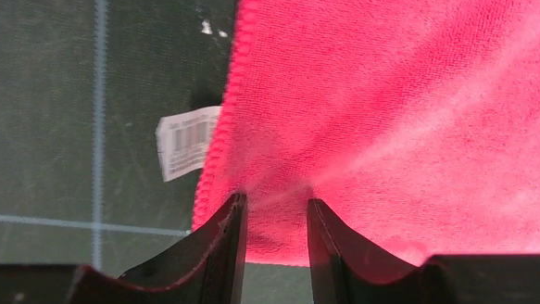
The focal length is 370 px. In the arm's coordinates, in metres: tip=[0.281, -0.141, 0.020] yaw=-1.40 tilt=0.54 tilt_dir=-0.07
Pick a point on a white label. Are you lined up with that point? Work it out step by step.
White label: pixel (189, 143)
Where the gripper would land: (274, 202)
Gap right in the picture ≈ -0.033 m
Gap up in the picture ≈ 0.026 m
Picture right, in the arm's axes = (cos(yaw), sin(yaw)) = (cos(-1.40), sin(-1.40)) = (0.170, -0.985)
Picture up, in the arm's axes = (-sin(yaw), cos(yaw)) = (0.985, 0.170)
Move = gap right × picture right + gap up × picture up = -0.033 × (0.170, -0.985) + 0.026 × (0.985, 0.170) = (0.020, 0.037) m
Goal = tip + move = (0.281, -0.141) + (0.020, 0.037) = (0.301, -0.104) m
Distance to move = √(0.020² + 0.037²) = 0.042 m
Lined up (within 0.02 m)? 0.042 ≥ 0.02, so no
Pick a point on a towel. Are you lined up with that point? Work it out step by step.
Towel: pixel (404, 77)
Where the gripper would land: (274, 202)
Gap right in the picture ≈ 0.049 m
Gap up in the picture ≈ 0.051 m
Picture right, in the arm's axes = (cos(yaw), sin(yaw)) = (cos(-1.40), sin(-1.40)) = (0.170, -0.985)
Picture up, in the arm's axes = (-sin(yaw), cos(yaw)) = (0.985, 0.170)
Move = gap right × picture right + gap up × picture up = 0.049 × (0.170, -0.985) + 0.051 × (0.985, 0.170) = (0.059, -0.040) m
Goal = tip + move = (0.281, -0.141) + (0.059, -0.040) = (0.340, -0.181) m
Distance to move = √(0.059² + (-0.040)²) = 0.071 m
Lined up (within 0.02 m)? 0.071 ≥ 0.02, so no
